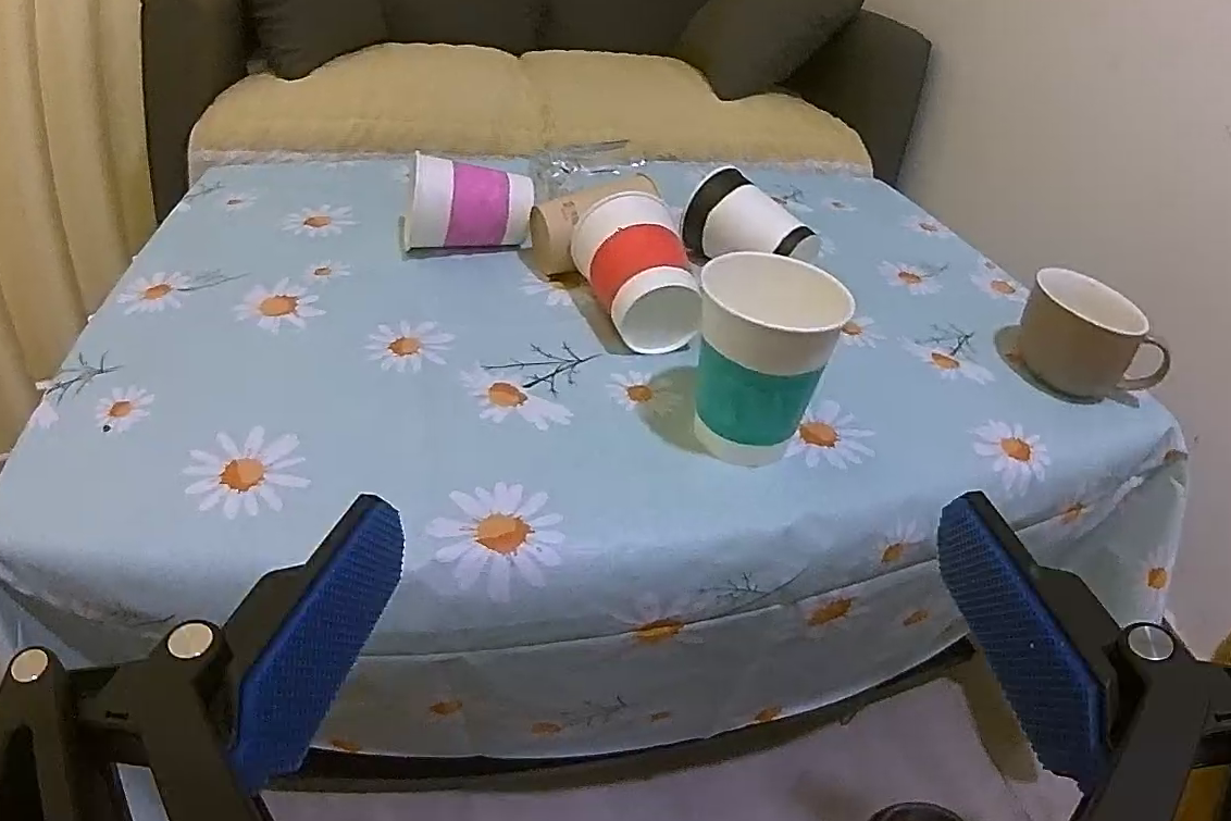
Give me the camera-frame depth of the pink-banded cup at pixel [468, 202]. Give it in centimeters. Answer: 46.1 centimeters
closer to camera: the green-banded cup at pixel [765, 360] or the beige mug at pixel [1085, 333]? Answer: The green-banded cup
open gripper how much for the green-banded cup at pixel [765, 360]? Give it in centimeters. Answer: 6.0 centimeters
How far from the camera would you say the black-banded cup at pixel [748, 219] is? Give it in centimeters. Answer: 49.4 centimeters
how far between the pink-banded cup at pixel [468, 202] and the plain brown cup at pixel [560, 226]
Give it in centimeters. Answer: 7.3 centimeters
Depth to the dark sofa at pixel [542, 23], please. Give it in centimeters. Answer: 138.2 centimeters
